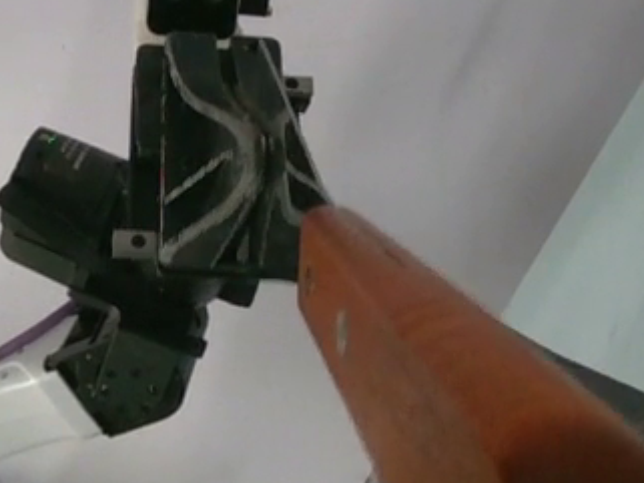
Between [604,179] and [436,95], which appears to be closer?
[604,179]

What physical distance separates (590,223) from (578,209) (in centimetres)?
3.4

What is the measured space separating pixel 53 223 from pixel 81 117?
15.84 inches

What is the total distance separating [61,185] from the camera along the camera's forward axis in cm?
40.2

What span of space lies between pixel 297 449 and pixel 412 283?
32.68 inches

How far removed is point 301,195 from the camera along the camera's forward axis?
0.335 meters

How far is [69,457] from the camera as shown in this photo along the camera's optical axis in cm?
93.3

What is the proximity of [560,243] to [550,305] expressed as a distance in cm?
5.9

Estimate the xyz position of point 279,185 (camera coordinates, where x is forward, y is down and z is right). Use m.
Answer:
(0.280, -0.018, -0.014)

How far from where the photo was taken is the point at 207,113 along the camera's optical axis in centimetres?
31.6

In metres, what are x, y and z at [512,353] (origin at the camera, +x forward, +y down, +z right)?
(0.111, 0.014, 0.023)

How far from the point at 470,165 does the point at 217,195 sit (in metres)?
0.526

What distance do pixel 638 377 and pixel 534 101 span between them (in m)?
0.312

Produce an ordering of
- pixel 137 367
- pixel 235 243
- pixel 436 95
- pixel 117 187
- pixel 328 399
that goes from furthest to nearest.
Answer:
pixel 328 399, pixel 436 95, pixel 137 367, pixel 117 187, pixel 235 243

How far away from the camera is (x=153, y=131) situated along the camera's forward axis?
0.350 metres

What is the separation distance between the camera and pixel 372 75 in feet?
2.540

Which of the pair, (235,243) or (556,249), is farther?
(556,249)

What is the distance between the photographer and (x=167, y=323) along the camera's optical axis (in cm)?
43.3

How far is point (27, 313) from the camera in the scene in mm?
853

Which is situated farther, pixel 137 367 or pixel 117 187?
pixel 137 367

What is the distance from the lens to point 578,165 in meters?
0.806

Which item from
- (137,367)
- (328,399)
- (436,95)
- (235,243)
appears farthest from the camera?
(328,399)

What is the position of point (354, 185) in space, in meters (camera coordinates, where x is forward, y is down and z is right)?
(0.814, -0.053, 0.027)
